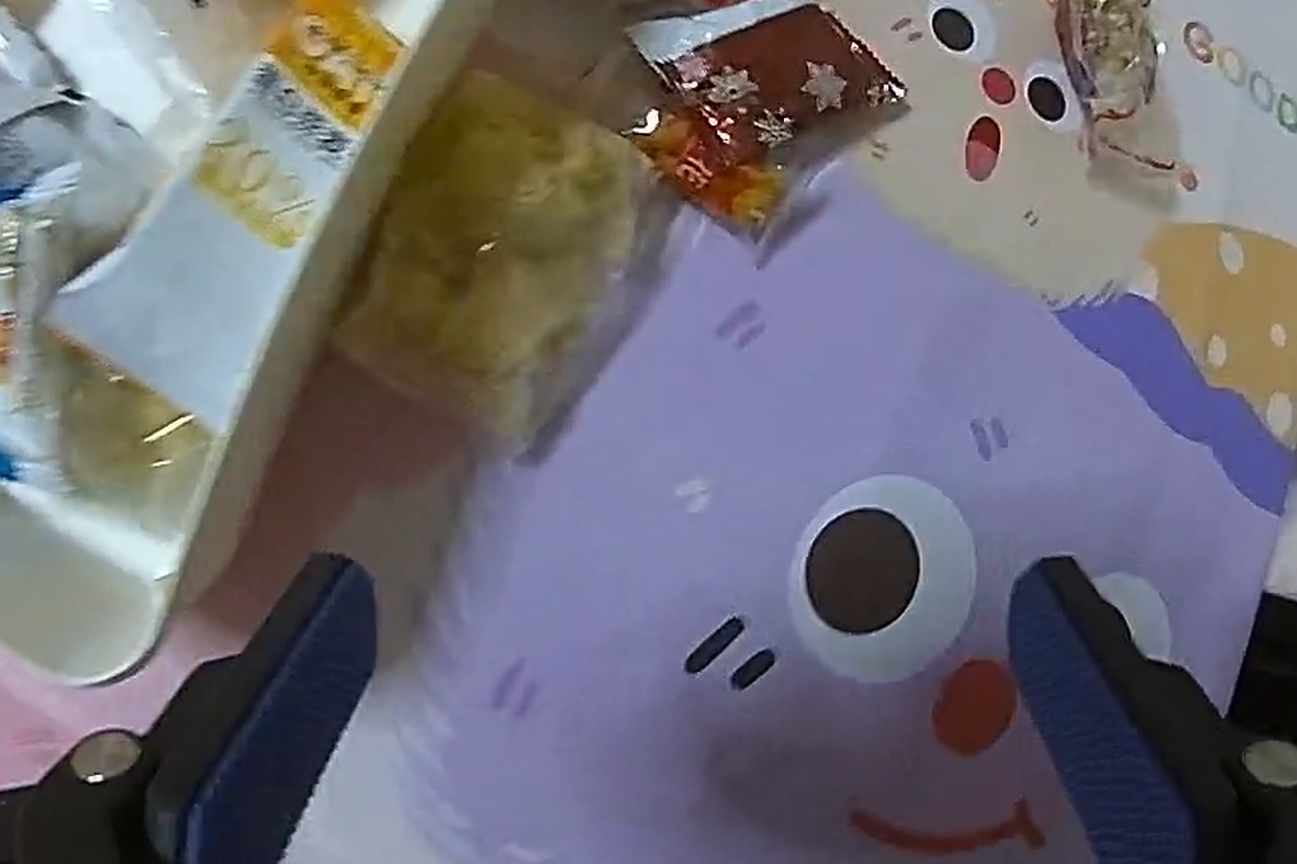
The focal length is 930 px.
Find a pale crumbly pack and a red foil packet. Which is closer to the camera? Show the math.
Pale crumbly pack: pixel (507, 251), depth ≈ 23.9 cm
Red foil packet: pixel (762, 102), depth ≈ 26.8 cm
Comparison: 23.9 < 26.8
Closer to the camera: pale crumbly pack
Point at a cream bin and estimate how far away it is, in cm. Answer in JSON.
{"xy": [413, 55], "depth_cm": 18.0}
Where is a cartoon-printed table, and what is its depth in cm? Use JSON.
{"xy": [837, 810], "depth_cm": 26.8}
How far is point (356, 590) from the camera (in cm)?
10.6
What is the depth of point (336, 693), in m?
0.097
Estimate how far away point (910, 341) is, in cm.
29.6
